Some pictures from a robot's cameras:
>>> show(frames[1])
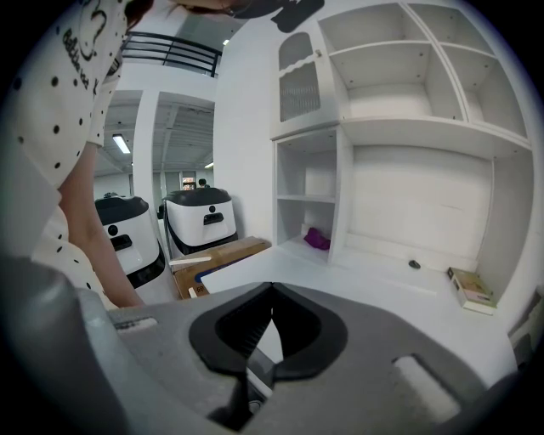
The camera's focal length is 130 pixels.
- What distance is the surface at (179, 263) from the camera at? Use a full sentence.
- Measured from the camera, the surface at (179, 263) is 56.5cm away.
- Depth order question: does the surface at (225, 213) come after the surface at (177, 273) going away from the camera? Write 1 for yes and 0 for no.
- 1
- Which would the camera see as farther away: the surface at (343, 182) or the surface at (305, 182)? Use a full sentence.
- Of the surface at (343, 182) and the surface at (305, 182), the one with the larger depth is the surface at (305, 182).
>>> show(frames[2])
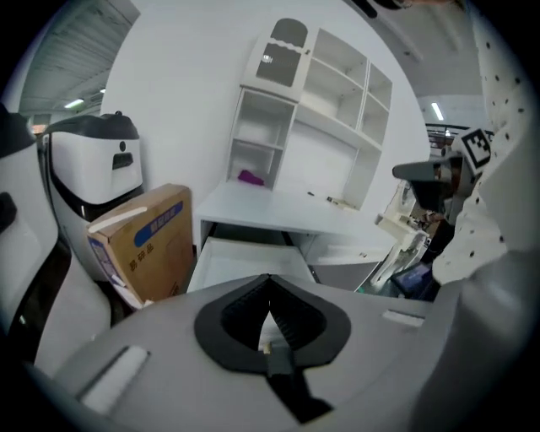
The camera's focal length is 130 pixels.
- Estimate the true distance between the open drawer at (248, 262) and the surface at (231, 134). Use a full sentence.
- The straight-line distance between the open drawer at (248, 262) and the surface at (231, 134) is 56.9cm.
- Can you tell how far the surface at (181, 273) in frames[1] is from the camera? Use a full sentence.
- Seen from the camera, the surface at (181, 273) in frames[1] lies at a depth of 52.9cm.
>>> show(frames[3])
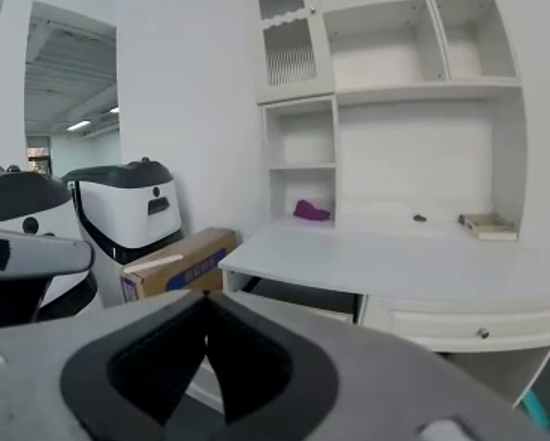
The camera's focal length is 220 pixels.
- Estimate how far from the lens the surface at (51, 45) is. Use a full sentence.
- By my estimate, the surface at (51, 45) is 113.8cm from the camera.
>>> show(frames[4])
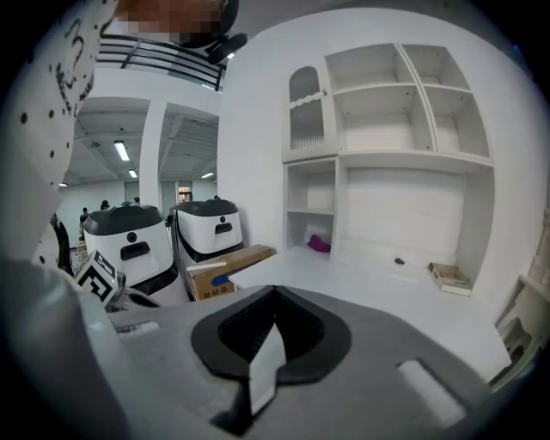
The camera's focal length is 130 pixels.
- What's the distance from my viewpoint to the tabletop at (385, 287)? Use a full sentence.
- The tabletop at (385, 287) lies at roughly 36.2cm from the camera.
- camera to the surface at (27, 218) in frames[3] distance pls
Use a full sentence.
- Looking through the camera, the surface at (27, 218) in frames[3] is about 38.7cm away.
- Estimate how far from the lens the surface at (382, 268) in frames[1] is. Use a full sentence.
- Looking through the camera, the surface at (382, 268) in frames[1] is about 38.0cm away.
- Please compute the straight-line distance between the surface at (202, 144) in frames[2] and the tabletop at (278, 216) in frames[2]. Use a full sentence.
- From the surface at (202, 144) in frames[2] to the tabletop at (278, 216) in frames[2] it is 69.8cm.
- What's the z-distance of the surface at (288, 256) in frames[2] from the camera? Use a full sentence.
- The camera sees the surface at (288, 256) in frames[2] at a depth of 48.1cm.
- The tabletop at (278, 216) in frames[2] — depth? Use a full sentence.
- The tabletop at (278, 216) in frames[2] appears at a camera distance of 42.1cm.
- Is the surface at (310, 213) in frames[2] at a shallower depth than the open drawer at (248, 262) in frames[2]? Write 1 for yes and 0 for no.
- 0
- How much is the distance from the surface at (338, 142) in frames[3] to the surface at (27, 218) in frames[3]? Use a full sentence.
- The Euclidean distance from the surface at (338, 142) in frames[3] to the surface at (27, 218) in frames[3] measures 101.5cm.
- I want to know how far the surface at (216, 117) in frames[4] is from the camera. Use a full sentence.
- Measured from the camera, the surface at (216, 117) in frames[4] is 155.5cm away.
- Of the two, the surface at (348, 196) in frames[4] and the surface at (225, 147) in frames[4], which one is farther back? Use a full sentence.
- Depth comparison of the surface at (348, 196) in frames[4] and the surface at (225, 147) in frames[4]: the farther is the surface at (225, 147) in frames[4].
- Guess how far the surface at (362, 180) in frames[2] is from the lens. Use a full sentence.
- The distance from the camera to the surface at (362, 180) in frames[2] is 84.2cm.
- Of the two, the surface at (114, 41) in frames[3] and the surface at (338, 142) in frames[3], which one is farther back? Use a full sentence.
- Of the surface at (114, 41) in frames[3] and the surface at (338, 142) in frames[3], the one sitting further away is the surface at (114, 41) in frames[3].
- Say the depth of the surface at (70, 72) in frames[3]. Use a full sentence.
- The depth of the surface at (70, 72) in frames[3] is 178.3cm.
